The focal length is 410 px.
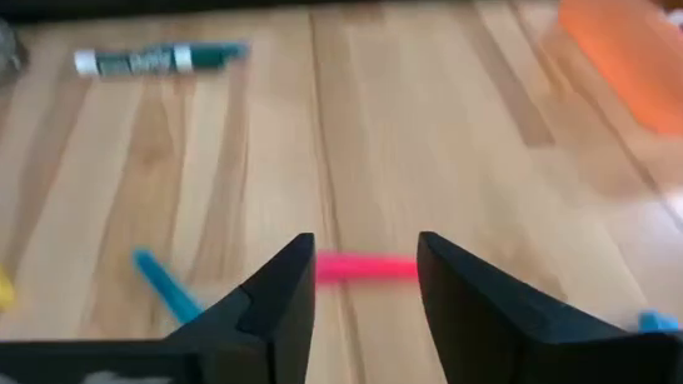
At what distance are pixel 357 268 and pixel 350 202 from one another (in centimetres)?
4.9

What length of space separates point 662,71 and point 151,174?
352 mm

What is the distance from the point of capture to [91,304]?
0.719ft

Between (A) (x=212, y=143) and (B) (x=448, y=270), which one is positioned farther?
(A) (x=212, y=143)

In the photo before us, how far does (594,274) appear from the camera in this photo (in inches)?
9.14

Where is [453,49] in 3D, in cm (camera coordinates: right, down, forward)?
(9.7, -12.5, 35.5)

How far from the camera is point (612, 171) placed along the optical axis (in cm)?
27.6

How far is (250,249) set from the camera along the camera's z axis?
0.786 feet

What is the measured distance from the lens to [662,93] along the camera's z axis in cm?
28.0

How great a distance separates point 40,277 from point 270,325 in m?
0.23

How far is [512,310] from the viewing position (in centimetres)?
6.7

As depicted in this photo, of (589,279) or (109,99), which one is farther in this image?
(109,99)

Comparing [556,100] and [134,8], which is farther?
[134,8]

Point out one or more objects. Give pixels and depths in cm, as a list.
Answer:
- pink marker [363,267]: 22.7 cm

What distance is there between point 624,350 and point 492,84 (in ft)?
1.04

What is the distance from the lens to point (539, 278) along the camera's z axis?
230 mm

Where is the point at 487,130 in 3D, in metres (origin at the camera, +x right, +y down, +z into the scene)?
(0.106, -0.045, 0.297)

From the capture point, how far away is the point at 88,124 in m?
0.30
